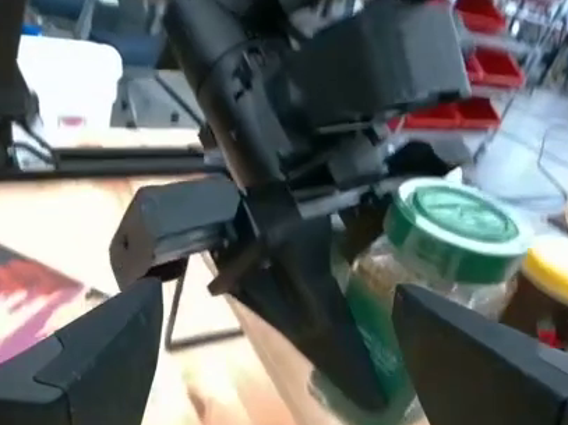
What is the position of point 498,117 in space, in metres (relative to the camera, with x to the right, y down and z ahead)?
(1.614, -0.717, 3.593)

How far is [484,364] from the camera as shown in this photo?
3.01 inches

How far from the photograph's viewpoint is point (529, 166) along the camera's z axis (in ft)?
12.636

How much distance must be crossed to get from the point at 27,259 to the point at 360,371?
0.442 metres

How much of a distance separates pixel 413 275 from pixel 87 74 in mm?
1674

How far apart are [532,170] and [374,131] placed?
13.323ft

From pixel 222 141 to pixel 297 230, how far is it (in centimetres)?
7.2

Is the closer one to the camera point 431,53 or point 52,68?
point 431,53

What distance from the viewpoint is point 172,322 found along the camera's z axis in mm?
439

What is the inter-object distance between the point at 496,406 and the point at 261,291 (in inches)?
4.83

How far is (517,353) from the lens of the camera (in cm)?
7.4

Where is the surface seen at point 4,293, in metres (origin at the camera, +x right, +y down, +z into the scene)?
(-0.285, 0.083, 0.431)

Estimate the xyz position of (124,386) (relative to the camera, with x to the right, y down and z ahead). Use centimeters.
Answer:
(-2.8, 3.1, 7.6)

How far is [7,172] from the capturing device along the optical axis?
0.596 m

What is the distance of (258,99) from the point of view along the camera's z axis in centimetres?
19.8

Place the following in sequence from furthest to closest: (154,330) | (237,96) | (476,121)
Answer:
(476,121) → (237,96) → (154,330)

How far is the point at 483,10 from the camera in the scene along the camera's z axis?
9.840 ft

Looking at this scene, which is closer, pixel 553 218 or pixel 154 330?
pixel 154 330

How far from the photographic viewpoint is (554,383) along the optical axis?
6.5 centimetres

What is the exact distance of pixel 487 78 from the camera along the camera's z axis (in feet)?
10.712

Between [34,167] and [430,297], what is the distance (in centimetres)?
65.5

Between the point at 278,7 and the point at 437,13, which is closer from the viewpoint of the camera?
the point at 437,13

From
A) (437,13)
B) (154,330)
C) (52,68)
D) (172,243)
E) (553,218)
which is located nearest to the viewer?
(154,330)
